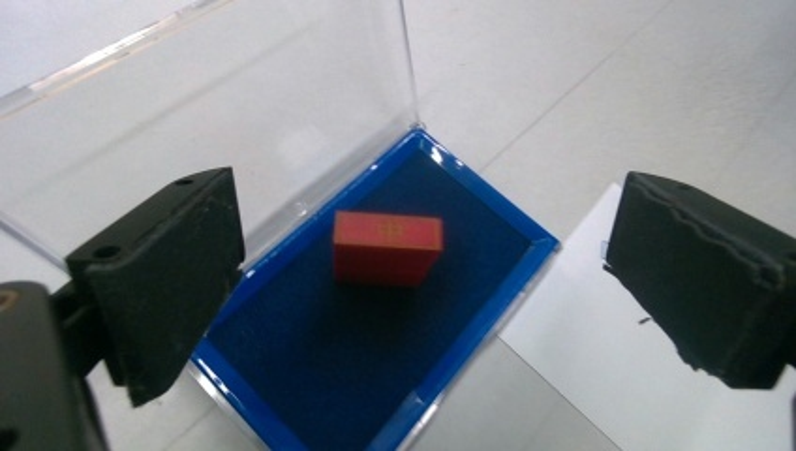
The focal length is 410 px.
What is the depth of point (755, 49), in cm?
27.5
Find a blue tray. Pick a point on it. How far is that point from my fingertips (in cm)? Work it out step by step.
Where the fingertips would meet: pixel (416, 208), depth ≈ 10.8 cm
Blue tray: pixel (329, 359), depth ≈ 14.4 cm
Forward = object depth − fingertip depth = 14.4 − 10.8 = 3.6 cm
Right of the fingertips ≈ -2.9 cm
Down from the fingertips ≈ 5.2 cm
Distance = √(forward² + right² + down²) = √(3.6² + (-2.9)² + 5.2²) = 7.0 cm
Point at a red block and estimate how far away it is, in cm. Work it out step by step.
Pixel: (387, 245)
Opposite edges: (334, 246), (439, 253)
Apparent size = √((439 − 334)² + (253 − 246)²) = 105 px
Physical size ≈ 3.1 cm
Distance = focal length × physical size / apparent size = 410 × 3.1 / 105 = 12.1 cm
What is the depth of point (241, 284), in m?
0.15
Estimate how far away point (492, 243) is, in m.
0.17
